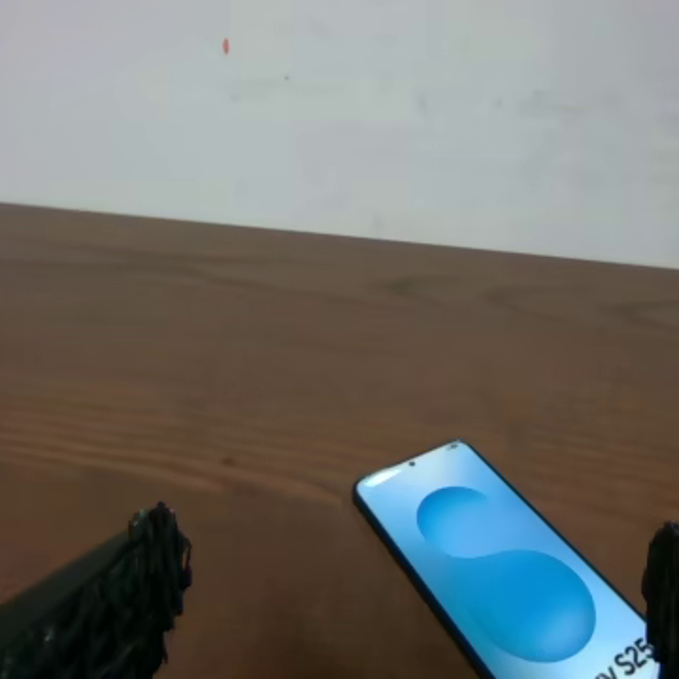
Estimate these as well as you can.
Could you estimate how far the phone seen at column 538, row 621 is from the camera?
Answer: The camera sees the phone at a depth of 26.0 centimetres.
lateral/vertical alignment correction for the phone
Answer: Pointing the fingers straight at the phone calls for a shift of 5.3 centimetres to the right and 15.0 centimetres down.
